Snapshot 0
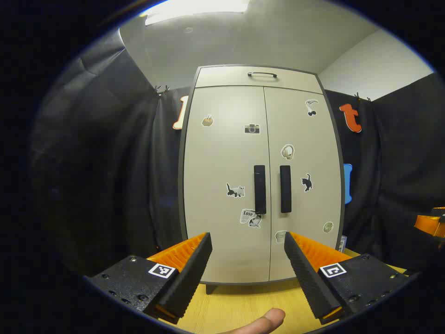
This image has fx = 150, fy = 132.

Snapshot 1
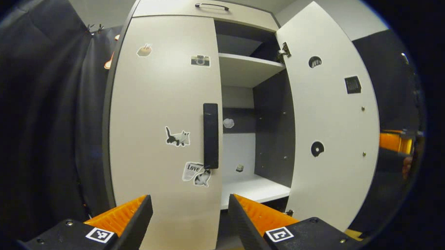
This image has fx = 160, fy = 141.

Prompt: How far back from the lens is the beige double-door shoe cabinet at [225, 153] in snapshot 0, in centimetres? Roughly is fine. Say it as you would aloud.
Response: Forty-one centimetres

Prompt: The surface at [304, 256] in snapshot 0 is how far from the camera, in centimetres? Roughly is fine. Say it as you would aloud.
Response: Eight centimetres

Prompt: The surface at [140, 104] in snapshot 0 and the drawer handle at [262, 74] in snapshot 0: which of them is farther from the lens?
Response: The surface at [140, 104] in snapshot 0

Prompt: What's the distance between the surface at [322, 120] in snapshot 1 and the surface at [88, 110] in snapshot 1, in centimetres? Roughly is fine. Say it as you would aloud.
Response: Ninety-seven centimetres

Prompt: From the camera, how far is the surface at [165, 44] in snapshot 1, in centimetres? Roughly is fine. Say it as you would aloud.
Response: Thirty-one centimetres

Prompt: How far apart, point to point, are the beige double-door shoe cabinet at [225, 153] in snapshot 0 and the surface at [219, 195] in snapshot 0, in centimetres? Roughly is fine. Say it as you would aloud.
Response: Thirteen centimetres

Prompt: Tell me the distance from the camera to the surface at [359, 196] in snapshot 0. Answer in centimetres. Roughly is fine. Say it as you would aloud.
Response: Fifty-five centimetres

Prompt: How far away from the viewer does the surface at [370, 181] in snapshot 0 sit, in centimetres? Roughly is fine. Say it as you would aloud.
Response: Fifty-one centimetres

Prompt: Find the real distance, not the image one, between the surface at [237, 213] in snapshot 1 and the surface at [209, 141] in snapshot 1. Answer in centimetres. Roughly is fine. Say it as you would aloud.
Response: Nineteen centimetres

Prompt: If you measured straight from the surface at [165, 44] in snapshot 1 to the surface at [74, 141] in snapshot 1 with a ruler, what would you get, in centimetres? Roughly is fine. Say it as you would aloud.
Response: Seventy-five centimetres

